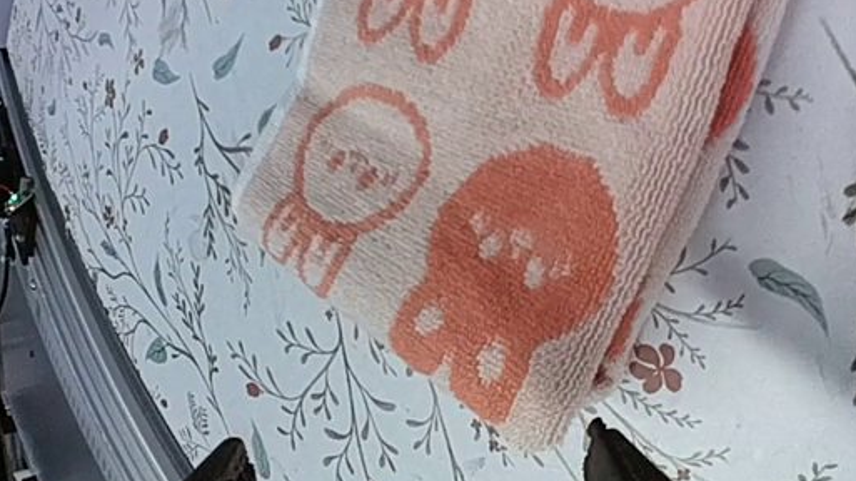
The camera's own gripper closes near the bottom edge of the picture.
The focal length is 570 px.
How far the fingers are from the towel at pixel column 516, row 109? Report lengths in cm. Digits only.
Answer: 8.4
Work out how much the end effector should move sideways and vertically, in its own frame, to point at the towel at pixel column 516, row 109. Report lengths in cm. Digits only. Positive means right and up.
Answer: 2.4, 4.3
